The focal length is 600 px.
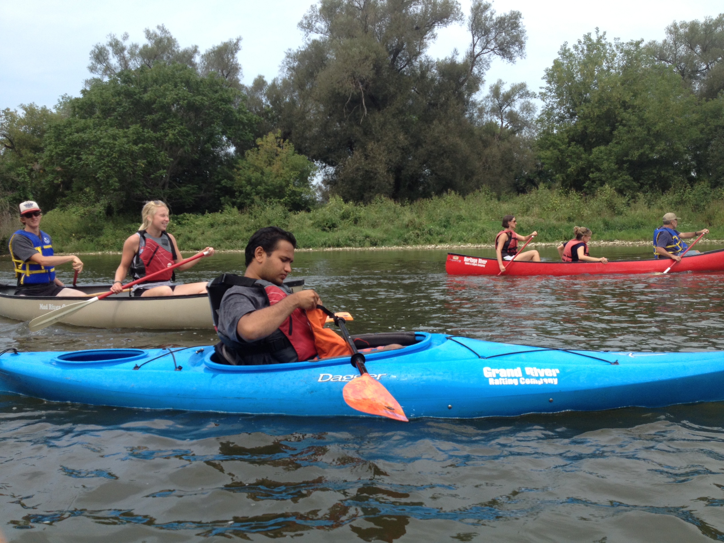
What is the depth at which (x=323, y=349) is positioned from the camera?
3750 millimetres

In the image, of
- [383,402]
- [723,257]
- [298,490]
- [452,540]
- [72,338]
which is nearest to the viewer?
[452,540]

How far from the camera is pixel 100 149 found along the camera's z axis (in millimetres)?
25172

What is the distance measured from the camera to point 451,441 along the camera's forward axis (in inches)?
126

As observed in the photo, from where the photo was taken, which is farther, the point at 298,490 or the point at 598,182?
the point at 598,182

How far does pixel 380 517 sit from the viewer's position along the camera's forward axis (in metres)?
2.45

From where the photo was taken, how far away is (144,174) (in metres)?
27.5

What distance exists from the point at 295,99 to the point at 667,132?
751 inches

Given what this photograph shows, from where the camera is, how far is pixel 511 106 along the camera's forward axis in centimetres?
3734

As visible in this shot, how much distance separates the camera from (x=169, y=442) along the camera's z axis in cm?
333

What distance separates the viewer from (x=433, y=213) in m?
24.0

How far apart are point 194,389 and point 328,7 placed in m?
30.7

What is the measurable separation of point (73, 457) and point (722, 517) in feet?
10.0

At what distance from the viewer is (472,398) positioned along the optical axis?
11.5 feet

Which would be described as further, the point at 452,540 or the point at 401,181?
the point at 401,181

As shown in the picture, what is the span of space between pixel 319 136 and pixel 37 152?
14.6 m

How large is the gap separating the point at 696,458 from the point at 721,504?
46 centimetres

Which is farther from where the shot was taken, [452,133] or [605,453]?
[452,133]

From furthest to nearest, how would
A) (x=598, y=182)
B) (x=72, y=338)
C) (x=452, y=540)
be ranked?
(x=598, y=182)
(x=72, y=338)
(x=452, y=540)

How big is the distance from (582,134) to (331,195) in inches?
488

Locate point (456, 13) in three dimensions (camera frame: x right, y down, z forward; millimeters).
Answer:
(4683, -12747, 29469)

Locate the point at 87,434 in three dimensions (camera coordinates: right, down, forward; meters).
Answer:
(-1.61, 0.96, 3.50)

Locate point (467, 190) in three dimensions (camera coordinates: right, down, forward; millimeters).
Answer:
(5456, -4196, 30797)
